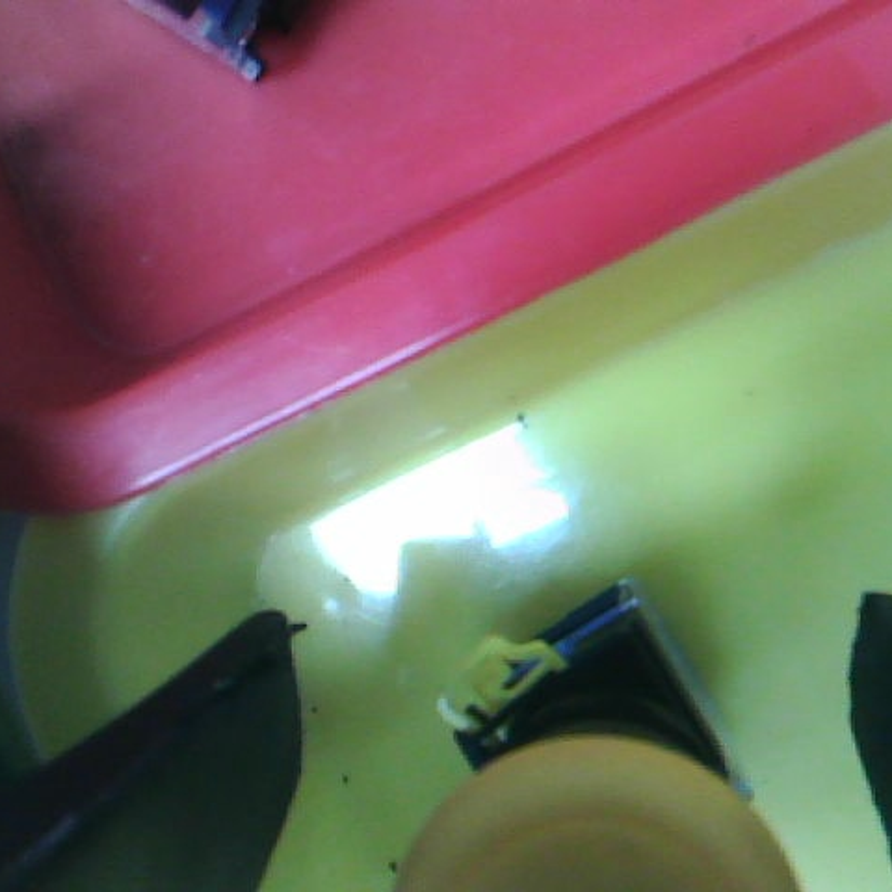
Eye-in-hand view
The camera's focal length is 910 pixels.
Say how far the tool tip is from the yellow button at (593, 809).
It's 39 millimetres.

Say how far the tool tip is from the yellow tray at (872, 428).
It's 66 millimetres.

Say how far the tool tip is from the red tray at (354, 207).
It's 87 millimetres.

